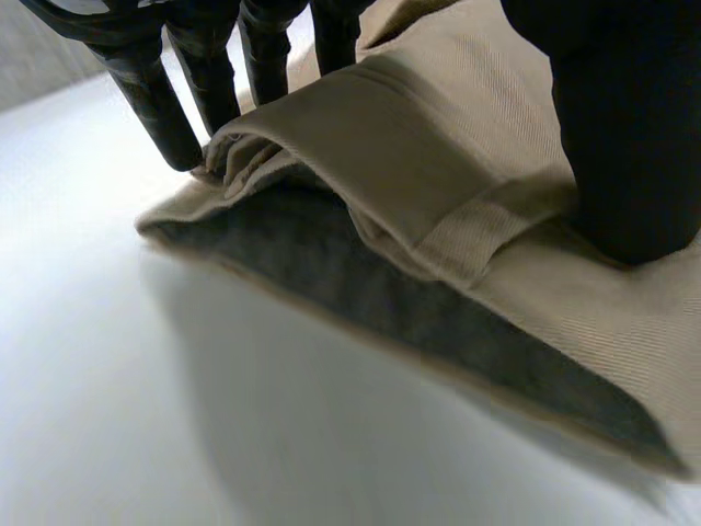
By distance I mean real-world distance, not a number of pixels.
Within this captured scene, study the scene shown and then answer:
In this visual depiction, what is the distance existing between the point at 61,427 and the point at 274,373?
0.12 meters

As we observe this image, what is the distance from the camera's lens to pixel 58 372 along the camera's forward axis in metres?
0.26

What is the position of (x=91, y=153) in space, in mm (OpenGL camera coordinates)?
(-253, 110, -415)

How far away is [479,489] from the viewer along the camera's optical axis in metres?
0.20

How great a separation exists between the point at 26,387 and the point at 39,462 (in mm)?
52

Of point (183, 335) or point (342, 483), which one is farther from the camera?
point (183, 335)

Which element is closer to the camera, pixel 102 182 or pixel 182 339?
pixel 182 339

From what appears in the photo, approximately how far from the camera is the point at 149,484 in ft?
0.71

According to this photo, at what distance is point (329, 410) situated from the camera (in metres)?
0.24

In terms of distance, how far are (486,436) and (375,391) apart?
63 millimetres

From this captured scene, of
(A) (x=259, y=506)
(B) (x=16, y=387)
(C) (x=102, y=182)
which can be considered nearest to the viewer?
(A) (x=259, y=506)

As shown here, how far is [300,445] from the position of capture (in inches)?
8.86

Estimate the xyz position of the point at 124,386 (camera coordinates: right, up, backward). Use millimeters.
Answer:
(-135, -71, -253)

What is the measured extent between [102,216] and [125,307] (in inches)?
4.18

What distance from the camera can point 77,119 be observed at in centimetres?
46.7

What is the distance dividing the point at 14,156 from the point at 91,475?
36.1 centimetres

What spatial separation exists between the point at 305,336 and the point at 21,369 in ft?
0.57

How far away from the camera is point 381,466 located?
0.21 meters

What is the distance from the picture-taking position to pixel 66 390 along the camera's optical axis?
9.92 inches

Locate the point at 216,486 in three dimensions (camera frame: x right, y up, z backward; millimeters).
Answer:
(-68, -111, -215)

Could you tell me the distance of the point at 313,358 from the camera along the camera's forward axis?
10.19 inches

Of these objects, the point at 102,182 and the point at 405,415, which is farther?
the point at 102,182

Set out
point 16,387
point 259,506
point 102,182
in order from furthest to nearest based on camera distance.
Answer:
point 102,182, point 16,387, point 259,506
